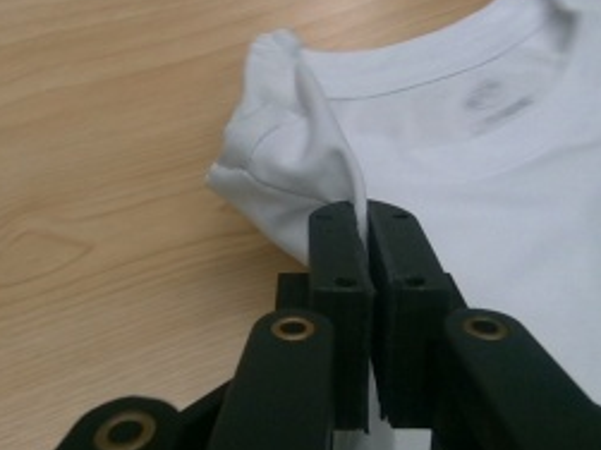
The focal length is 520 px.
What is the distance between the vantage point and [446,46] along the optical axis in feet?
0.645

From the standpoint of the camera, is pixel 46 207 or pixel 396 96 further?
pixel 396 96

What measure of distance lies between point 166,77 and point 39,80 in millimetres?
42

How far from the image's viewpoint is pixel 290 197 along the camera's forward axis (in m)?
0.127

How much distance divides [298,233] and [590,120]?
12.4 cm

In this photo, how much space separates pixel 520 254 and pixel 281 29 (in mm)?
116

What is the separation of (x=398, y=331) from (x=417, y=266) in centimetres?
1.1

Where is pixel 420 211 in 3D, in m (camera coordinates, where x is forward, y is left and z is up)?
(0.158, -0.036, 0.004)

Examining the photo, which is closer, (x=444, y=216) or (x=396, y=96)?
(x=444, y=216)

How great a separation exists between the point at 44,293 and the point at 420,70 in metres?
0.143

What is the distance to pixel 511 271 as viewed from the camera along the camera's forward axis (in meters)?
0.147

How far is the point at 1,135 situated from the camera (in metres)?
0.162

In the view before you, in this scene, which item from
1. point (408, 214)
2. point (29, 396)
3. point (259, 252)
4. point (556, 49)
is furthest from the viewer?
point (556, 49)

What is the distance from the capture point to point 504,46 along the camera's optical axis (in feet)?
0.650

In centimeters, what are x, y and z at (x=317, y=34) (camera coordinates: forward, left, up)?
(19.8, -0.6, 7.3)

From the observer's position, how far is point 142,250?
5.77 inches

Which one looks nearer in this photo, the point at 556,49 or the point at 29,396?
the point at 29,396

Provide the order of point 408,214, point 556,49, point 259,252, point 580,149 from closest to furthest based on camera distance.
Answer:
1. point 408,214
2. point 259,252
3. point 580,149
4. point 556,49

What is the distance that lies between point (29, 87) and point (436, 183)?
138 millimetres

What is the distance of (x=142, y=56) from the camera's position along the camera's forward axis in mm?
184

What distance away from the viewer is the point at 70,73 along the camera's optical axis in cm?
17.7

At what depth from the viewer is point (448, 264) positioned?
0.145 metres

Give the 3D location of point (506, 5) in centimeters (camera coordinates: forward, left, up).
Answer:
(20.9, -8.4, 9.0)
